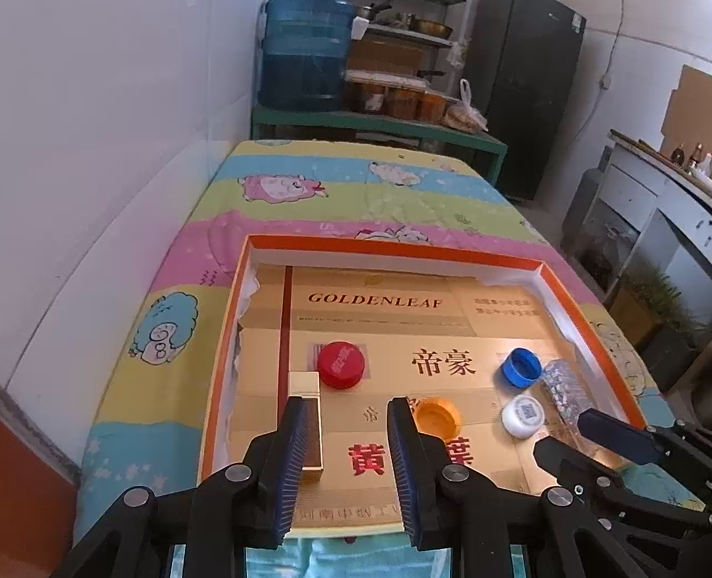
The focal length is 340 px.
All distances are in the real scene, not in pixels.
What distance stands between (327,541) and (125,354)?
0.184 meters

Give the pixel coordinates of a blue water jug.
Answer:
(304, 53)

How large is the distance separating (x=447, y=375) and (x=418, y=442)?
148mm

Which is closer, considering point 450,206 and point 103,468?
point 103,468

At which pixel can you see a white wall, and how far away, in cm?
(77,159), 14.3 cm

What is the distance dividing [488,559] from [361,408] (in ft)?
0.525

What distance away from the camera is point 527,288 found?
33.8 centimetres

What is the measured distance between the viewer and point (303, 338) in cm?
23.3

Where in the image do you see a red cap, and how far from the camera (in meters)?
[340, 364], 0.208 meters

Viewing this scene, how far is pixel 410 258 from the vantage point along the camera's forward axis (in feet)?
1.034

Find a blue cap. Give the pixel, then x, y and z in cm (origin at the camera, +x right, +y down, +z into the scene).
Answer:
(522, 367), at (12.9, 5.8, 23.9)

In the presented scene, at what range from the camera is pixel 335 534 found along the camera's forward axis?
4.72 inches

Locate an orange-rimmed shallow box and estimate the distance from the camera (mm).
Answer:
[396, 245], 307 mm

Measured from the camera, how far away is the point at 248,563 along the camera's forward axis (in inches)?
4.77

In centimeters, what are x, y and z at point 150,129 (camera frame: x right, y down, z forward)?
(-17.8, -14.4, 24.1)

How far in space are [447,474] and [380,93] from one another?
1.096 meters

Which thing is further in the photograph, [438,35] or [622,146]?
[438,35]

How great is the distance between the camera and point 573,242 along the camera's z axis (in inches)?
61.04

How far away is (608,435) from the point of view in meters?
0.146

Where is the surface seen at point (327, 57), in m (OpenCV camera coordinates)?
(-0.080, -0.685, 0.848)

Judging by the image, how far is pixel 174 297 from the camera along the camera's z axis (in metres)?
0.255

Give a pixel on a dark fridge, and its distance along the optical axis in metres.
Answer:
[525,86], 1.641 metres

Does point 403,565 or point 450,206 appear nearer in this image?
point 403,565
